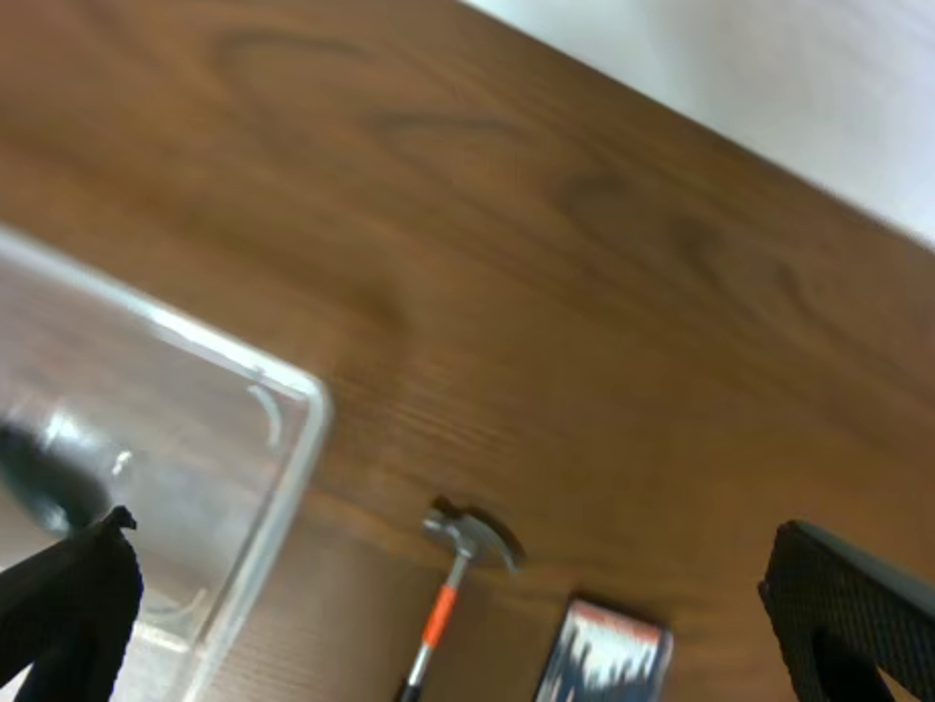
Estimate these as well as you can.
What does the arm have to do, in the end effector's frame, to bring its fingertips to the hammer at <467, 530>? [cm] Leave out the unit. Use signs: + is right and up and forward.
(1.1, -20.8, 24.8)

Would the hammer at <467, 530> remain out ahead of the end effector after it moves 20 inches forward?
no

